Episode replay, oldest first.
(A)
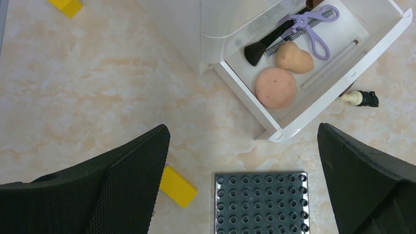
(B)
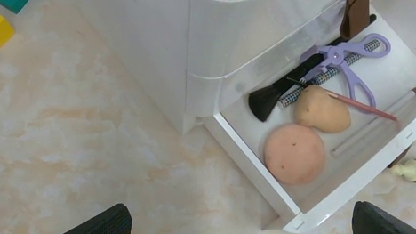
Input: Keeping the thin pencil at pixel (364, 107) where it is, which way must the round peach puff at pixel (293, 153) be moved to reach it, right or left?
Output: right
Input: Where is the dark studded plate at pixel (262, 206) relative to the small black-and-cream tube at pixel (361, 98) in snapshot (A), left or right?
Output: left
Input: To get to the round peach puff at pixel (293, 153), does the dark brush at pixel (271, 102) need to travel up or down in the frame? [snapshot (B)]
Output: down
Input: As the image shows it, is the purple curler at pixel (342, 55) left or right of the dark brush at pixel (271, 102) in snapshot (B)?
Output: right
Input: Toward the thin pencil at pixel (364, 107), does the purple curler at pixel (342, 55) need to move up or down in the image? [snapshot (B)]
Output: down
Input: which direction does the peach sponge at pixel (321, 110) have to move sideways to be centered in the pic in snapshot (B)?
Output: left
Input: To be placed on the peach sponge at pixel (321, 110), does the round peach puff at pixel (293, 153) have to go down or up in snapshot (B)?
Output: up
